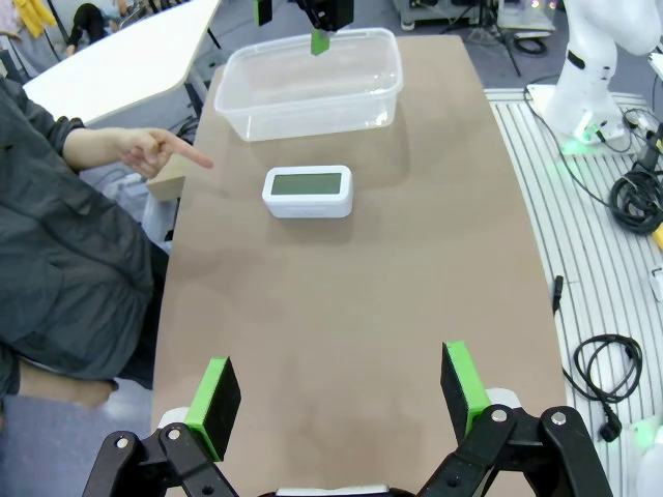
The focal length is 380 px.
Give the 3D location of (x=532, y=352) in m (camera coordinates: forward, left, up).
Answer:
(0.453, -0.270, -0.133)

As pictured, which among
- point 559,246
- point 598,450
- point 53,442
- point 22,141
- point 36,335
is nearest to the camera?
point 22,141

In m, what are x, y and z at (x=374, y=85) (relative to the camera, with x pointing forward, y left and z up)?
(0.709, -0.080, 0.343)

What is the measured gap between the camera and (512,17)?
210.1 centimetres

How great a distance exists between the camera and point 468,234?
0.54 m

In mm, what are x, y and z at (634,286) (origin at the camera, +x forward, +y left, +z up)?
(582, -599, -63)

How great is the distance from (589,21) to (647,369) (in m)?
0.66

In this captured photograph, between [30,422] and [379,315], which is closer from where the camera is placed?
[379,315]

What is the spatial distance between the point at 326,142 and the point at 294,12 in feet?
8.62

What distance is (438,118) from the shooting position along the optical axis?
0.65m

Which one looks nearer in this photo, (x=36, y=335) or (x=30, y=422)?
(x=36, y=335)

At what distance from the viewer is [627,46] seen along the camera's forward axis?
452 millimetres

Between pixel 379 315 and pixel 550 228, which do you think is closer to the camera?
pixel 379 315

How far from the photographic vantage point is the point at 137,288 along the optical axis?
0.63m

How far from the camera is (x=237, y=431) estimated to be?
1.538 feet

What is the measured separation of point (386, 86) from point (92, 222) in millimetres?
604

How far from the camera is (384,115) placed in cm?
62.0

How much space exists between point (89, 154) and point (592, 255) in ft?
3.09

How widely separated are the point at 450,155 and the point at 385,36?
0.27 metres

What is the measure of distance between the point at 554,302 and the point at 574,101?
452 millimetres

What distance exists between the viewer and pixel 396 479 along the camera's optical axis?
0.41 metres

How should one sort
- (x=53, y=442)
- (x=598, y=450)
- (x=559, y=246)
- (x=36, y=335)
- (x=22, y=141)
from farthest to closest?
(x=53, y=442) > (x=559, y=246) > (x=598, y=450) > (x=36, y=335) > (x=22, y=141)

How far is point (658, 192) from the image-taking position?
619mm
